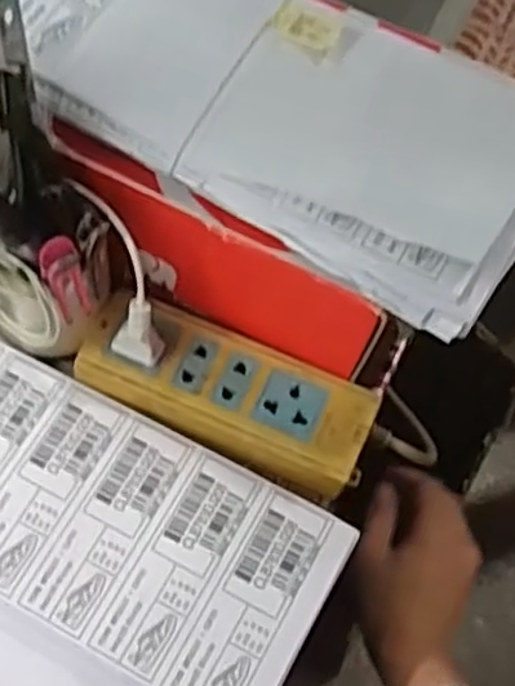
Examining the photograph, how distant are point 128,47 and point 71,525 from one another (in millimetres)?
230

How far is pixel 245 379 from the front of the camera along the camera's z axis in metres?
0.428

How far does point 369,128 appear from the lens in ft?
1.329

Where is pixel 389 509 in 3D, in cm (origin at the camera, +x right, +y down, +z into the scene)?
(8.2, 10.8, 52.7)

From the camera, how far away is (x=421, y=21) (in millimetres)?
617

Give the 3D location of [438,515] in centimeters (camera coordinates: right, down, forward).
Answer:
(10.8, 10.7, 50.6)

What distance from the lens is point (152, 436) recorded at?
421 mm

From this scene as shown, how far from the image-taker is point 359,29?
429 millimetres

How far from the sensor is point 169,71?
15.91 inches

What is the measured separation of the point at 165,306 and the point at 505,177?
0.172 meters

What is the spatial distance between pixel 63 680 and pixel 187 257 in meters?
0.224

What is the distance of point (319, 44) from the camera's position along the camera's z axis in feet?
1.374

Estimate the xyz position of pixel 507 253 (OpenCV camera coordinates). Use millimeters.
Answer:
(105, -35, 381)

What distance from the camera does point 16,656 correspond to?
0.360 metres

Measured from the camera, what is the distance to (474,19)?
24.51 inches
